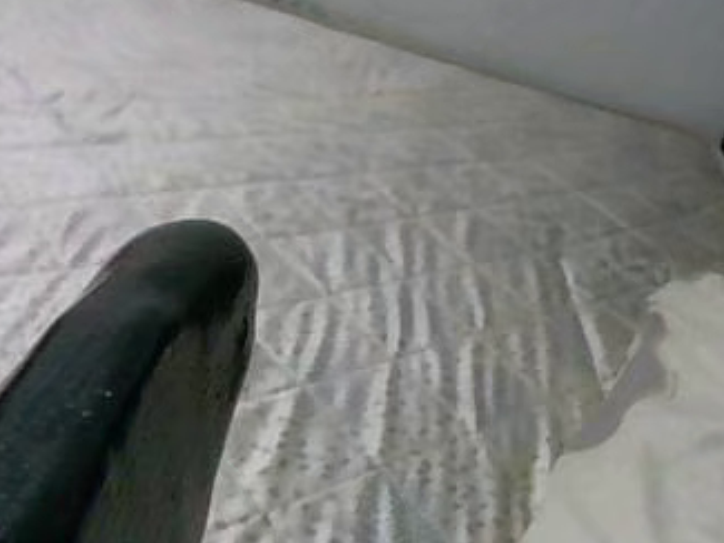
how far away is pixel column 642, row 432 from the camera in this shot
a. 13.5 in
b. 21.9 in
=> b
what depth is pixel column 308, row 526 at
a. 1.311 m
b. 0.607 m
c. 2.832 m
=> b
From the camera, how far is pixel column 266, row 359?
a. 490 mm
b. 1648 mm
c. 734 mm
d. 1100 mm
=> c
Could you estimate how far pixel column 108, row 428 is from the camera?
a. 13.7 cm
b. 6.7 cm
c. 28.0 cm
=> b
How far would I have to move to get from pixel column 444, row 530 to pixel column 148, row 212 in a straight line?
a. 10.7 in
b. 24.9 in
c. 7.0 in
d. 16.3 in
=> d
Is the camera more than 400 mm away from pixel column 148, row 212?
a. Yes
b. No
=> a
